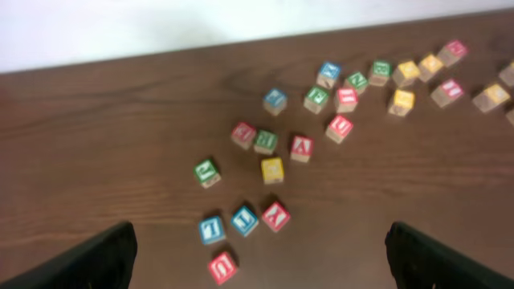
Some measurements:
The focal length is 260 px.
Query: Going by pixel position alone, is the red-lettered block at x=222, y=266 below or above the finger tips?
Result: Below.
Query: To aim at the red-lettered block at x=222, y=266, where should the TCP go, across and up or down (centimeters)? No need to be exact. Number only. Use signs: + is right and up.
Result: (-5, -23)
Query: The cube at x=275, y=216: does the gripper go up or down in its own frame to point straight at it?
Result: down
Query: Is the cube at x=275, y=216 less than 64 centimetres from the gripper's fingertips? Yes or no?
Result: Yes.
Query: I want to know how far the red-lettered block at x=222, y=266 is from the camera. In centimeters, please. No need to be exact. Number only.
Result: 35
